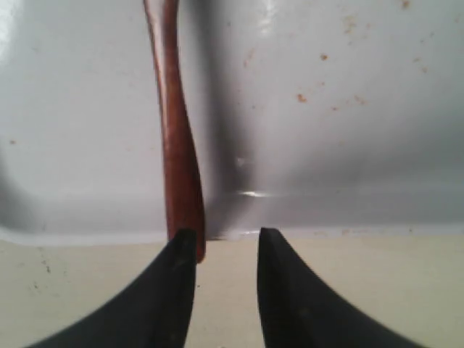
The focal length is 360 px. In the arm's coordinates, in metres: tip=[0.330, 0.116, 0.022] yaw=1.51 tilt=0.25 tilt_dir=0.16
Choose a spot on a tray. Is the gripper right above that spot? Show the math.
Tray: at (326, 130)
Spot straight below the gripper: (224, 189)
Gap right in the picture ≈ 0.039 m
Gap up in the picture ≈ 0.027 m
Picture right, in the arm's axes = (cos(yaw), sin(yaw)) = (cos(1.51), sin(1.51)) = (0.061, 0.998)
Picture up, in the arm's axes = (-sin(yaw), cos(yaw)) = (-0.998, 0.061)
Move = gap right * picture right + gap up * picture up = 0.039 * (0.061, 0.998) + 0.027 * (-0.998, 0.061) = (-0.025, 0.041) m
Target = tip + move = (0.330, 0.116) + (-0.025, 0.041) = (0.305, 0.157) m
Distance to move = sqrt((-0.025)^2 + 0.041^2) = 0.048 m
Lined up (within 0.02 m)? 0.048 >= 0.02, so no
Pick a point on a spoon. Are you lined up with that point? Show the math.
Spoon: at (177, 159)
Spot straight below the gripper: (224, 189)
Gap right in the picture ≈ -0.016 m
Gap up in the picture ≈ 0.031 m
Picture right, in the arm's axes = (cos(yaw), sin(yaw)) = (cos(1.51), sin(1.51)) = (0.061, 0.998)
Picture up, in the arm's axes = (-sin(yaw), cos(yaw)) = (-0.998, 0.061)
Move = gap right * picture right + gap up * picture up = -0.016 * (0.061, 0.998) + 0.031 * (-0.998, 0.061) = (-0.032, -0.014) m
Target = tip + move = (0.330, 0.116) + (-0.032, -0.014) = (0.298, 0.102) m
Distance to move = sqrt((-0.032)^2 + (-0.014)^2) = 0.035 m
Lined up (within 0.02 m)? 0.035 >= 0.02, so no
